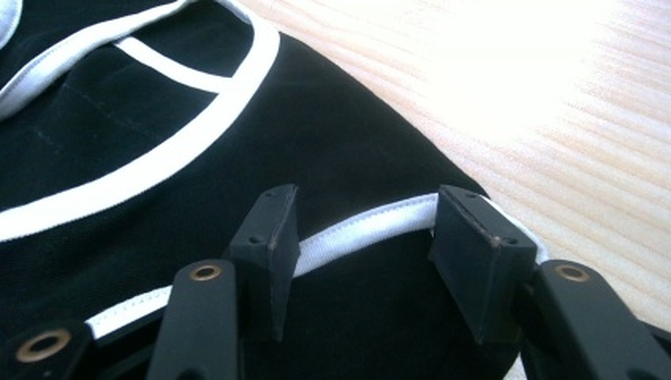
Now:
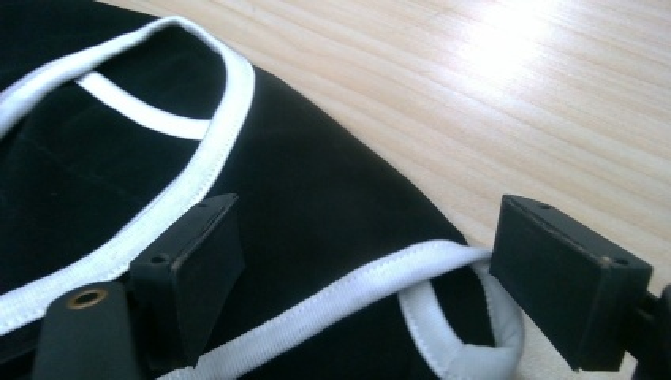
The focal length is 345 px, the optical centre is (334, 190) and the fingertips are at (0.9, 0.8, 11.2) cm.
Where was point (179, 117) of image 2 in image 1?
[207, 75]
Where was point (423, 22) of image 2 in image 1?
[438, 7]
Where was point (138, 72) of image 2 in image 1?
[171, 37]
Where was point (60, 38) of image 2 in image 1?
[98, 8]
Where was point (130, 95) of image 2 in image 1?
[164, 56]
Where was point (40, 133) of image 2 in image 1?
[82, 85]
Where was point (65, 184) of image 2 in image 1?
[105, 128]
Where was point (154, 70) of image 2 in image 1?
[186, 37]
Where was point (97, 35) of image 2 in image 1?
[135, 6]
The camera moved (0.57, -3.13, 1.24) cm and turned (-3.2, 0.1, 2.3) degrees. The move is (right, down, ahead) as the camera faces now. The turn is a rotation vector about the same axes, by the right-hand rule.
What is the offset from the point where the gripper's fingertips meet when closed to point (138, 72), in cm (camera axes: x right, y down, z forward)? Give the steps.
In image 1: (171, 37)
Lens distortion: small
With the camera's turn undone = (171, 37) rotated by (3.2, -0.1, -2.3) degrees = (159, 20)
Disparity in y = 20 − 72 = -52 px
Pixels from centre = 20 − 190 = -170 px
Depth = (focal length × move down − pixels from centre × move ahead) / disparity = (345 × (-3.13) − (-170) × 1.24) / (-52) = (-1079.85 − (-210.8)) / (-52) = -869.05 / (-52) = 16.7 cm
Right of the camera = (x − centre x) × depth / focal length = (138 − 334) × 16.7 / 345 = -9.5 cm
Down from the camera = (y − centre y) × depth / focal length = (72 − 190) × 16.7 / 345 = -5.7 cm
Offset = (right, down, depth) − fingertips = (-9.5, -5.7, 16.7) − (0.9, 0.8, 11.2) = (-10.4, -6.5, 5.5) cm
Would closing now pinch that exact spot? no
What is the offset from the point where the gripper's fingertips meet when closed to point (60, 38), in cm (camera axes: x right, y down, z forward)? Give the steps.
In image 1: (98, 8)
Lens distortion: small
With the camera's turn undone = (98, 8) rotated by (3.2, -0.1, -2.3) degrees = (82, -8)
Disparity in y = -8 − 38 = -46 px
Pixels from centre = -8 − 190 = -198 px
Depth = (focal length × move down − pixels from centre × move ahead) / disparity = (345 × (-3.13) − (-198) × 1.24) / (-46) = (-1079.85 − (-245.52)) / (-46) = -834.33 / (-46) = 18.1 cm
Right of the camera ≈ -14.5 cm
Down from the camera ≈ -8.1 cm
Offset = (right, down, depth) − fingertips = (-14.5, -8.1, 18.1) − (0.9, 0.8, 11.2) = (-15.4, -8.9, 6.9) cm
Would closing now pinch that exact spot? no
